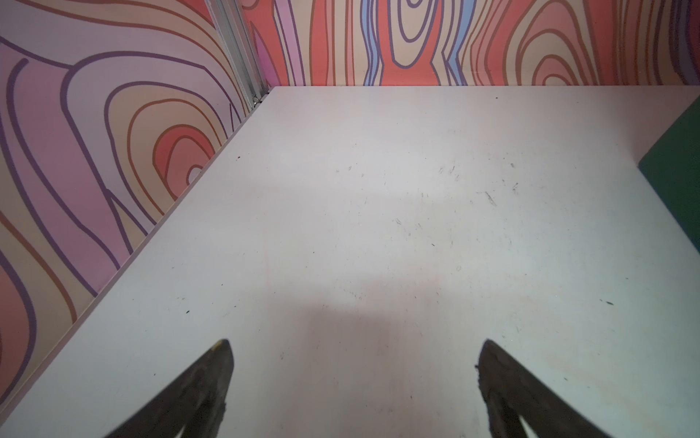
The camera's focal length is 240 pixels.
Query: i need the depth for the point at column 467, row 125
Measure in millimeters. No need to be exact. Return JSON.
Result: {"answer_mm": 293}
Query: i need the depth for the point at column 539, row 102
Measure in millimeters. No need to be exact. Return JSON.
Result: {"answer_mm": 307}
Query: i need the depth for the point at column 570, row 358
Measure in millimeters. No need to be exact. Return JSON.
Result: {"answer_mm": 142}
Query: i need the depth for the point at column 438, row 410
Measure in millimeters. No need to be exact. Return JSON.
Result: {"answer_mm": 133}
Query: i need the depth for the point at column 283, row 275
Measure in millimeters. No need to be exact. Return JSON.
Result: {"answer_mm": 193}
